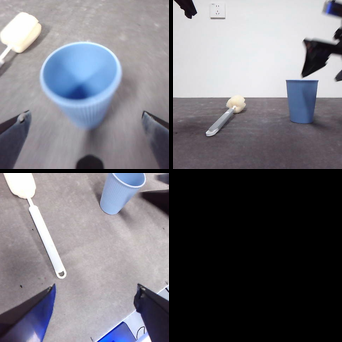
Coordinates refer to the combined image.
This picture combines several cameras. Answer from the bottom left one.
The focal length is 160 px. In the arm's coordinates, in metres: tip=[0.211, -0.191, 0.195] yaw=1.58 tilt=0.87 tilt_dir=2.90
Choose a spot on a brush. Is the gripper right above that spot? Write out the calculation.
Brush: at (45, 241)
Going straight down, the gripper lands at: (67, 318)
Offset right in the picture ≈ -0.057 m
Offset up in the picture ≈ 0.143 m
Picture right, in the arm's axes = (cos(yaw), sin(yaw)) = (cos(1.58), sin(1.58)) = (-0.009, 1.000)
Picture up, in the arm's axes = (-sin(yaw), cos(yaw)) = (-1.000, -0.009)
Move = offset right × picture right + offset up × picture up = -0.057 × (-0.009, 1.000) + 0.143 × (-1.000, -0.009) = (-0.142, -0.058) m
Goal = tip + move = (0.211, -0.191) + (-0.142, -0.058) = (0.069, -0.249) m
Distance to move = √((-0.142)² + (-0.058)²) = 0.153 m
Lined up (within 0.02 m)? 0.153 ≥ 0.02, so no
